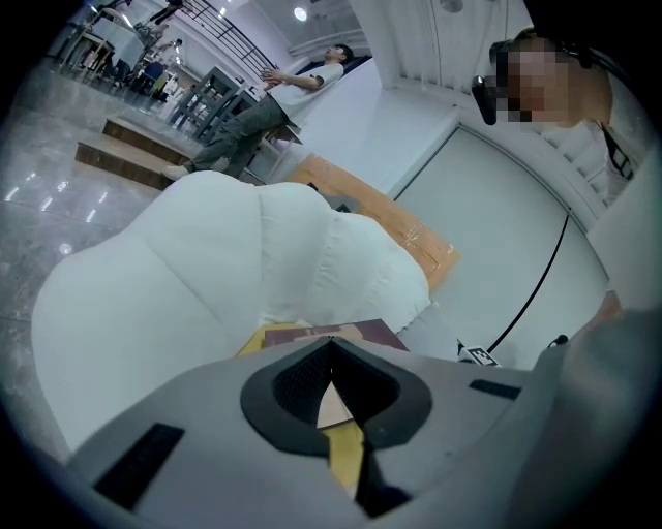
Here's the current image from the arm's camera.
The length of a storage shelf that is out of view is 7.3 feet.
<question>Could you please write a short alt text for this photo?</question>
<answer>A tilted wide-angle view from a gripper shows a bright indoor space with two people and a puffy white object.</answer>
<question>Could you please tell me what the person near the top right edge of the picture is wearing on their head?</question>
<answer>It is a dark headset or similar head-mounted device.</answer>
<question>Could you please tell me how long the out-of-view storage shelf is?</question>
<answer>7.3 feet</answer>
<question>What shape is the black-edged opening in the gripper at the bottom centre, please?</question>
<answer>Pointed, like a teardrop</answer>
<question>Between the surface at <429, 287> and the point at <348, 333>, what's the distance? Use cm.</question>
<answer>110.7 cm</answer>
<question>Say the depth of the surface at <413, 274>. Use cm.</question>
<answer>46.8 cm</answer>
<question>Along the optical axis, what's the offset from the point at <348, 333> to the surface at <261, 166>? Use cm.</question>
<answer>177.9 cm</answer>
